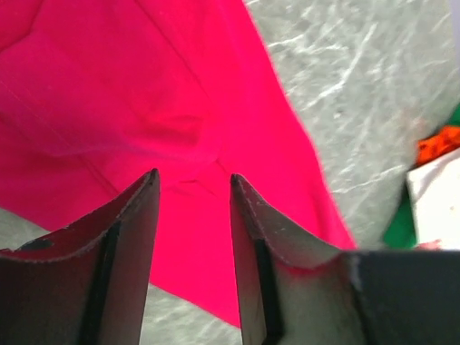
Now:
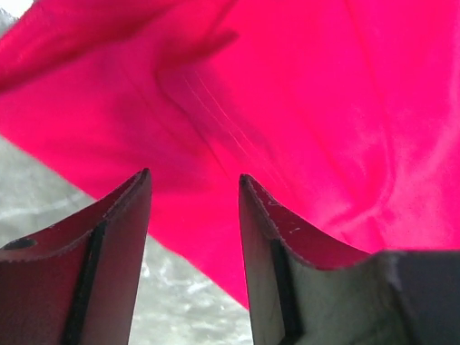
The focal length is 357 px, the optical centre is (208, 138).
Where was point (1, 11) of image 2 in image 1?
out of view
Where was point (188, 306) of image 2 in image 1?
hidden
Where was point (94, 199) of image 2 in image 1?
out of view
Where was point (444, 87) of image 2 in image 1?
[227, 44]
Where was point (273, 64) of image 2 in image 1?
[90, 44]
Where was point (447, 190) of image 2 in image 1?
[272, 128]
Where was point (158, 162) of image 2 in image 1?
[19, 145]
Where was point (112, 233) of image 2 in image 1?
on the gripper
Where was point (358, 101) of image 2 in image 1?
[169, 64]
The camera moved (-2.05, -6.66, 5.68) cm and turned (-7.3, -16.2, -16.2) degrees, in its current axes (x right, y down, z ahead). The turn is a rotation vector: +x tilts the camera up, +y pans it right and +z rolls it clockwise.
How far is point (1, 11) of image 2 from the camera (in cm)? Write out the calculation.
In image 1: out of view, so can't triangulate
Depth by eye ≈ 14.1 cm
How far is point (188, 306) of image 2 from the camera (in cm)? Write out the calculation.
In image 1: hidden, so can't triangulate
Depth by eye ≈ 29.4 cm
